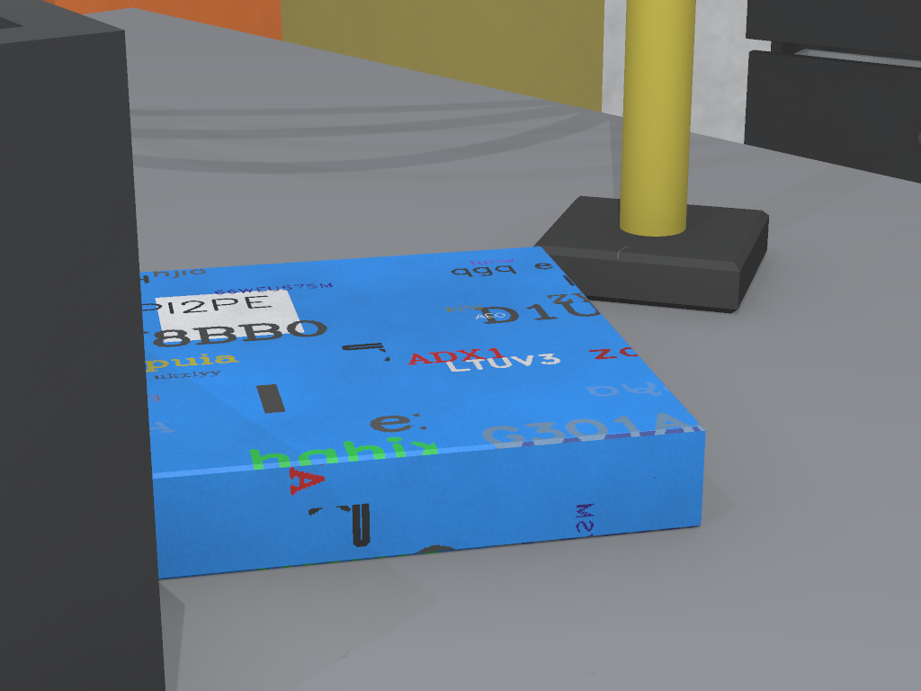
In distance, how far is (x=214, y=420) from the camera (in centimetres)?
37.9

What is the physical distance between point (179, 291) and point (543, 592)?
14.6cm

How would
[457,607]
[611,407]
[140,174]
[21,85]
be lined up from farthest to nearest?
[140,174] → [611,407] → [457,607] → [21,85]

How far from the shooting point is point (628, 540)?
37.9cm

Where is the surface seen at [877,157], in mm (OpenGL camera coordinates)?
(456, 206, -2014)

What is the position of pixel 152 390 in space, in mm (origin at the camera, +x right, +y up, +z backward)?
(-66, -10, -395)

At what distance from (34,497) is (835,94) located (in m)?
1.832

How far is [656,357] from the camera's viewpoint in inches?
18.89

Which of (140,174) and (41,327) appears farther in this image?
(140,174)

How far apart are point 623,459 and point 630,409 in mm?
14

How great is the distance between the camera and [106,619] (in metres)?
0.287

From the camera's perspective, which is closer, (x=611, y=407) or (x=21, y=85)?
(x=21, y=85)

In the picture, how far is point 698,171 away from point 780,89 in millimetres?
1434

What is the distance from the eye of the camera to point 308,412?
0.383 metres

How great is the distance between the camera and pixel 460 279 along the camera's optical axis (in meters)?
0.467

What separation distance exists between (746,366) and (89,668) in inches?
9.14

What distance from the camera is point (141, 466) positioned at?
0.283 metres

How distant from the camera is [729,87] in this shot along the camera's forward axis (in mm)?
3645

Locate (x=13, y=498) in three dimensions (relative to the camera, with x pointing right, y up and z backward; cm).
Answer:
(-6.6, -2.3, -27.2)

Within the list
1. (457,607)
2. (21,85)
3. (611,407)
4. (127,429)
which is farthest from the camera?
(611,407)

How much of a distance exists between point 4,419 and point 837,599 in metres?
0.168

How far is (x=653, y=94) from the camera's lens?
0.517 meters
